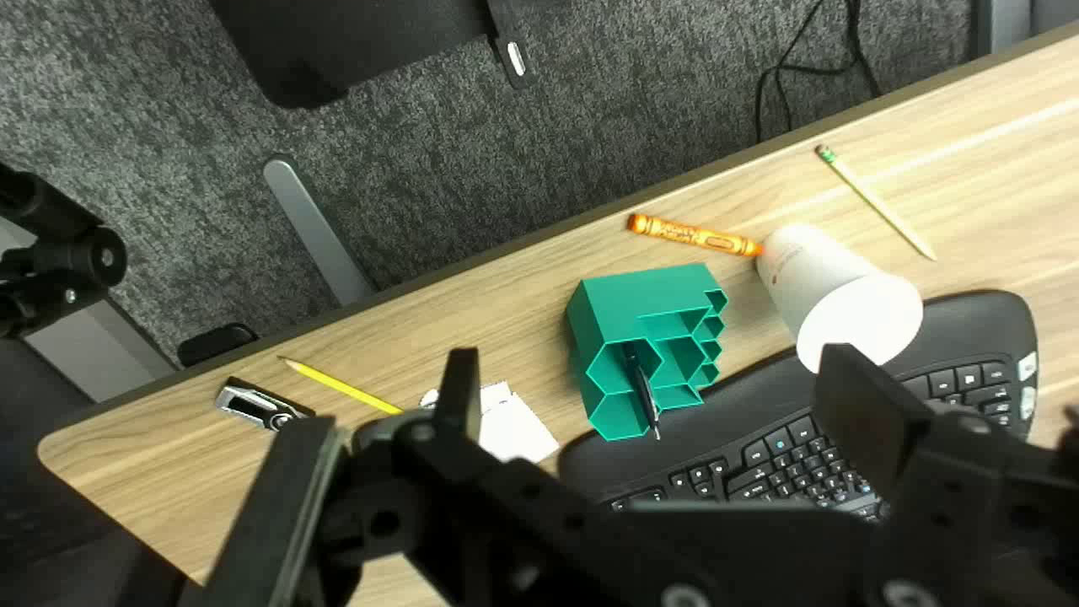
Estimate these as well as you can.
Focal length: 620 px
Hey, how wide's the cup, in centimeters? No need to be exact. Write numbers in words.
Nine centimetres.
